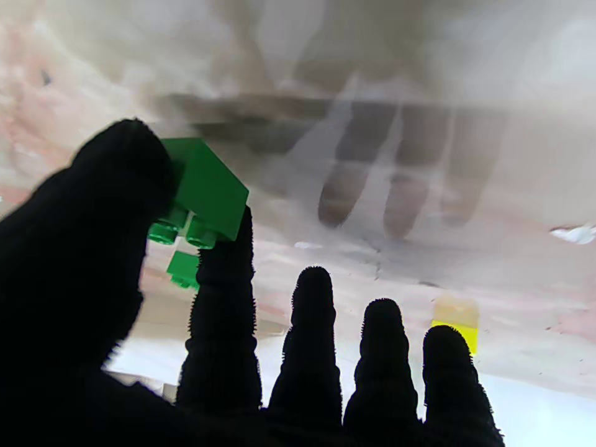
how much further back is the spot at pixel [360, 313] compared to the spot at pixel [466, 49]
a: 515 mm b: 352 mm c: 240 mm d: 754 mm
c
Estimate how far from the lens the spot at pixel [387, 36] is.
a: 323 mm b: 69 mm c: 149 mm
b
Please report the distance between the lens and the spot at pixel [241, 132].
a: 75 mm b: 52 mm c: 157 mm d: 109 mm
d
